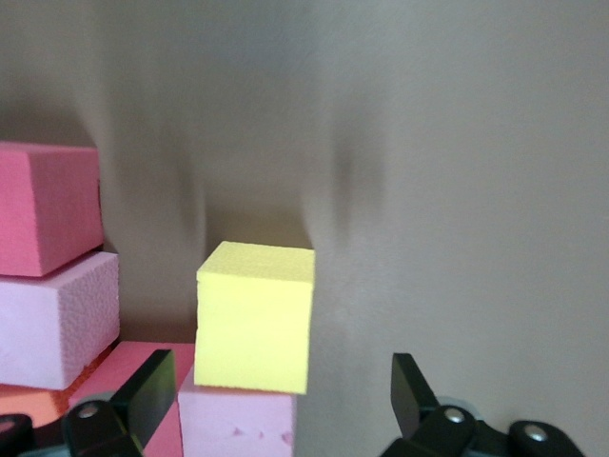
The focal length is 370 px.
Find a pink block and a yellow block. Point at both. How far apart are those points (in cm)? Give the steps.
Pink block: at (49, 183), depth ≈ 18.0 cm
Yellow block: at (254, 294), depth ≈ 16.0 cm
Offset across the image ≈ 11.6 cm
Depth offset = 18.0 - 16.0 = 2.0 cm
Distance = √(offset across the image² + depth offset²) = √(11.6² + 2.0²) = 11.8 cm
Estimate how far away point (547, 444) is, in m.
0.091
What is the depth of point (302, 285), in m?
0.160
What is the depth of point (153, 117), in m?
0.216
